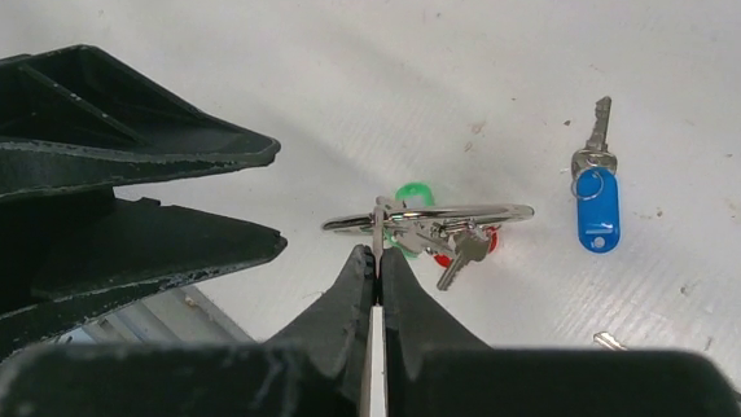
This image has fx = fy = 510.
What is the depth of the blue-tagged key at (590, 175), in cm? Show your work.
Actual size ≈ 2.2 cm
Edges: (573, 176), (614, 174)
Size in pixels = √((614 − 573)² + (176 − 174)²) = 41 px
Distance = focal length × actual size ÷ size in pixels = 510 × 2.2 ÷ 41 = 27.4 cm
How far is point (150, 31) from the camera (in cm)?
40.9
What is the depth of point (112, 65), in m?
0.168
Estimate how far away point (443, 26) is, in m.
0.333
